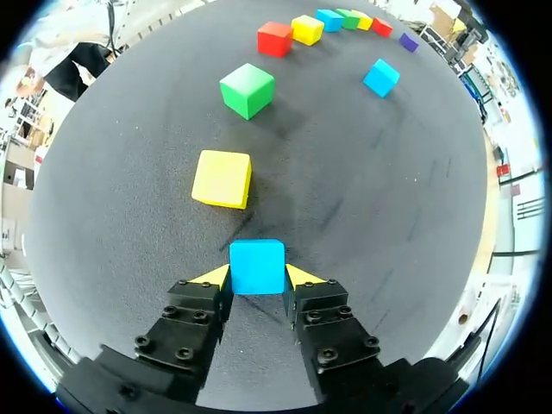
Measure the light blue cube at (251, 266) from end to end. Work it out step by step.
Actual size ≈ 2.9 cm
Edges: (230, 266), (285, 266)
Size in the image = 285 - 230 = 55 px
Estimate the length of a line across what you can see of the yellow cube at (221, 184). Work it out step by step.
Actual size ≈ 3.1 cm
Edges: (218, 205), (226, 152)
Size in the image = √((226 - 218)² + (205 - 152)²) = 54 px
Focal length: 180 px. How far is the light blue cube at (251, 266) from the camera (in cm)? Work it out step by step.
Distance = focal length · actual size / size in the image = 180 · 2.9 / 55 = 9.5 cm
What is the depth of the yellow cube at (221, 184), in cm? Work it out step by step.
Distance = focal length · actual size / size in the image = 180 · 3.1 / 54 = 10.3 cm
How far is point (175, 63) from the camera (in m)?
0.147
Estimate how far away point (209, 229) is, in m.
0.125
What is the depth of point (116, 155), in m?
0.131
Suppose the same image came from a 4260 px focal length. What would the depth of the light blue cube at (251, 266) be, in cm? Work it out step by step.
Distance = focal length · actual size / size in the image = 4260 · 2.9 / 55 = 224.6 cm
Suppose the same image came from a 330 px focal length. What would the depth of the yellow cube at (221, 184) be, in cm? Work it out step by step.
Distance = focal length · actual size / size in the image = 330 · 3.1 / 54 = 18.9 cm
